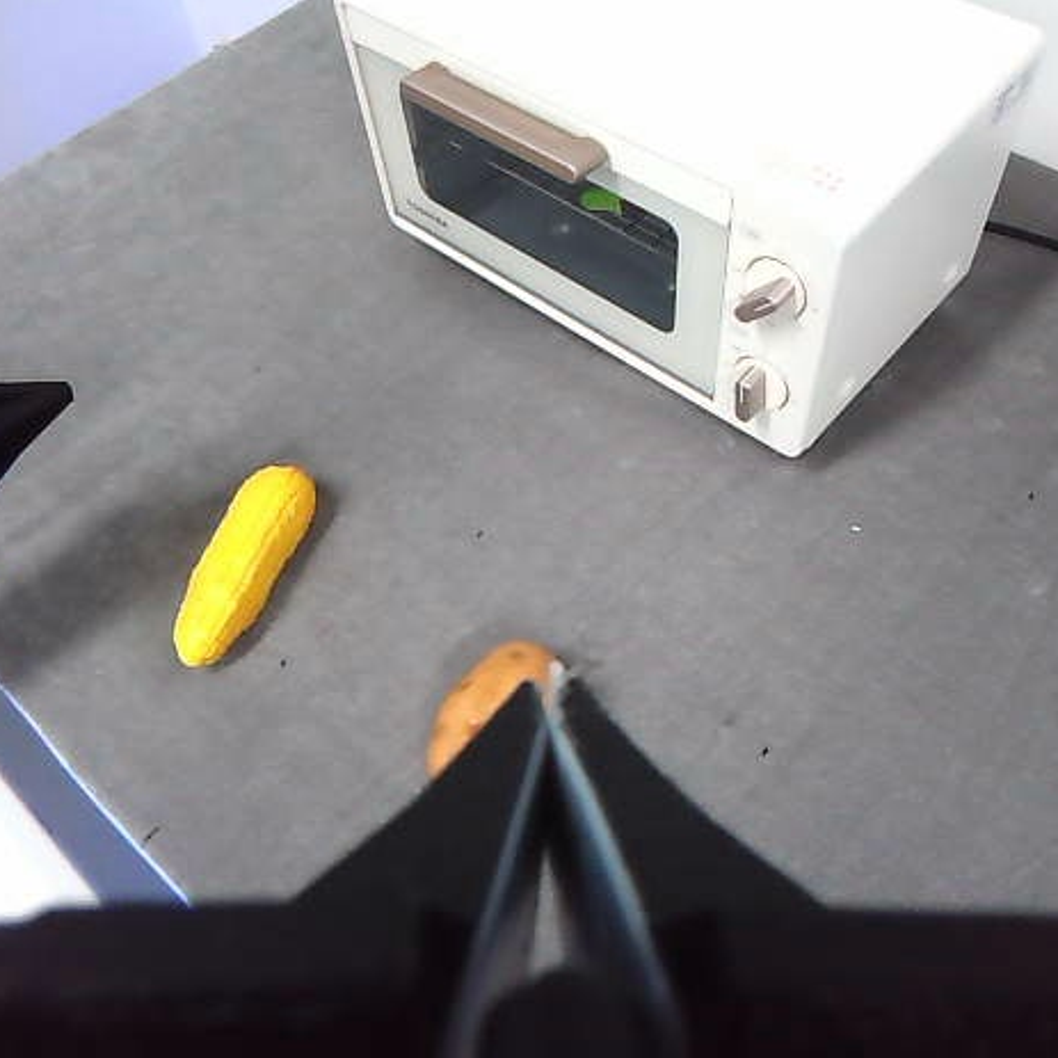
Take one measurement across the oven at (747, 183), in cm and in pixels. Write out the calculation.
Physical span ≈ 42.4 cm
Edge pixels: (344, 42), (971, 262)
Span in the image = √((971 − 344)² + (262 − 42)²) = 664 px
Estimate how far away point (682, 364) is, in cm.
64.3
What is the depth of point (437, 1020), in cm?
6.2
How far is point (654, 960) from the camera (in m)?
0.073
